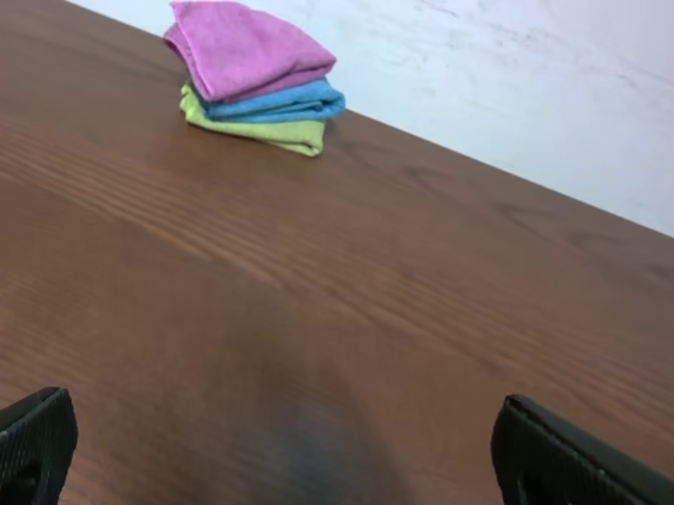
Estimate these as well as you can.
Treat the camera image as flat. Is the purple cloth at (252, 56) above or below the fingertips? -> Above
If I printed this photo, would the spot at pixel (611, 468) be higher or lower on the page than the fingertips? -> Lower
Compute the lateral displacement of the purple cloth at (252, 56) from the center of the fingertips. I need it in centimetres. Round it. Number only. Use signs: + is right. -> -3
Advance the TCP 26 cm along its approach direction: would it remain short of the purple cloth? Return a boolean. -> True
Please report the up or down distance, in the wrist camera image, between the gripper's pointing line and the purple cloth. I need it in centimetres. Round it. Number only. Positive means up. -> 5
